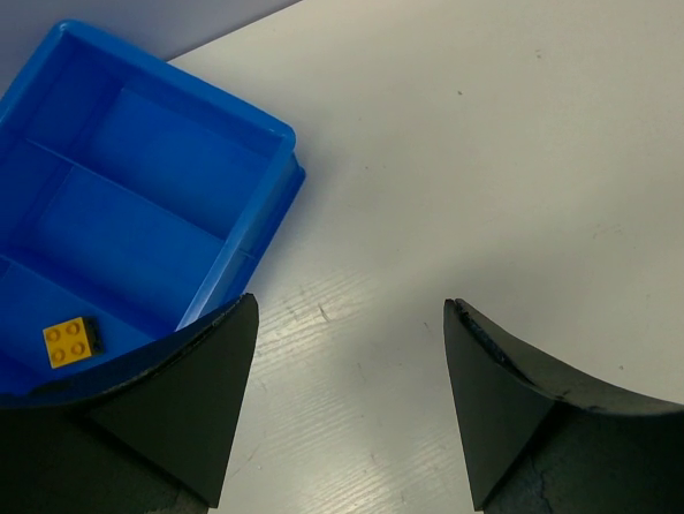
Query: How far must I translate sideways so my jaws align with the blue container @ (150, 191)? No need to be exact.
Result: 18 centimeters left
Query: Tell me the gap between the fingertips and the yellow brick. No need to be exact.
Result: About 30 centimeters
